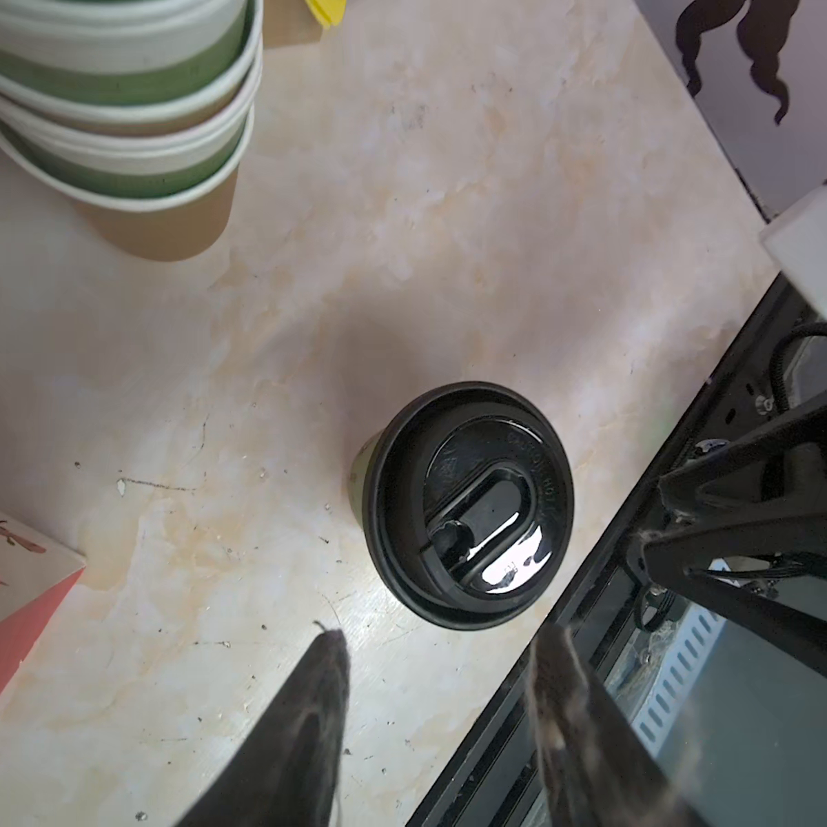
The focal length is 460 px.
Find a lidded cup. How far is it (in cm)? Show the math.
Position in the image: (466, 505)
Opposite edges: (366, 540), (571, 472)
Size in pixels = √((571 − 366)² + (540 − 472)²) = 216 px
True size ≈ 8.4 cm
Distance from the camera = focal length × true size ÷ size in pixels = 460 × 8.4 ÷ 216 = 17.9 cm
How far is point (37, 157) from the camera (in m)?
0.149
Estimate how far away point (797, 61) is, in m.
0.420
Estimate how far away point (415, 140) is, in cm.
31.1
